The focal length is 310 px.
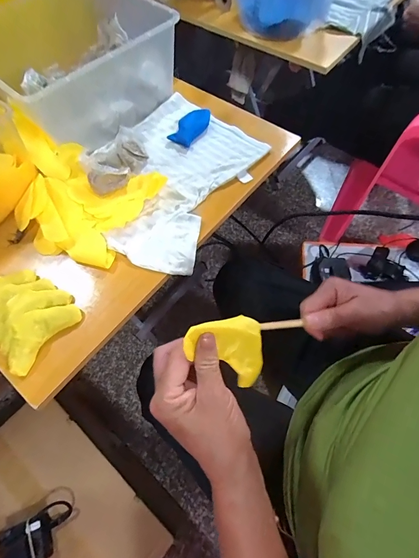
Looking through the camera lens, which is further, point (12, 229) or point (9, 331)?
point (12, 229)

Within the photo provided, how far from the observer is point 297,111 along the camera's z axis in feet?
3.650

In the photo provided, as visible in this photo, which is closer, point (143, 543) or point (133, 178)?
point (133, 178)

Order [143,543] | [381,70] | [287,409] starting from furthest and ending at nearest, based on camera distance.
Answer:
[381,70]
[143,543]
[287,409]

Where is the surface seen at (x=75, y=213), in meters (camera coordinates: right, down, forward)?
(-0.212, -0.103, 0.498)

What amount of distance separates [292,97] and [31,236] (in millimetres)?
971

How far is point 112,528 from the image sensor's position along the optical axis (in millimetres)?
607

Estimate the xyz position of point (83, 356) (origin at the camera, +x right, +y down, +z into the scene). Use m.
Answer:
(-0.171, 0.105, 0.426)

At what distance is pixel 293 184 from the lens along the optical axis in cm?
114.1

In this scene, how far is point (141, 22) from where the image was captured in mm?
584

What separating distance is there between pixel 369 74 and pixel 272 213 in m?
0.467

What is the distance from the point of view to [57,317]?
0.428 m

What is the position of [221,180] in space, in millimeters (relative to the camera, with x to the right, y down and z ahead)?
(21, -166, 529)

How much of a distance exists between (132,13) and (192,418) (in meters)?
0.709

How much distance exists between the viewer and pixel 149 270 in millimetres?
467

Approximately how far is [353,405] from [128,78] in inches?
24.19

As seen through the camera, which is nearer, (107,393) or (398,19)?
(398,19)

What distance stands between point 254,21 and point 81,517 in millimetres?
1061

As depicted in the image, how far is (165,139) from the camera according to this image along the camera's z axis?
1.925 feet

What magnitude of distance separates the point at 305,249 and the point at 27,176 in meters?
0.635

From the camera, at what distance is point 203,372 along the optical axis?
0.259m

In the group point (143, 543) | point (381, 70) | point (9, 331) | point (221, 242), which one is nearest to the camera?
point (9, 331)

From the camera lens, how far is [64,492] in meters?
0.630
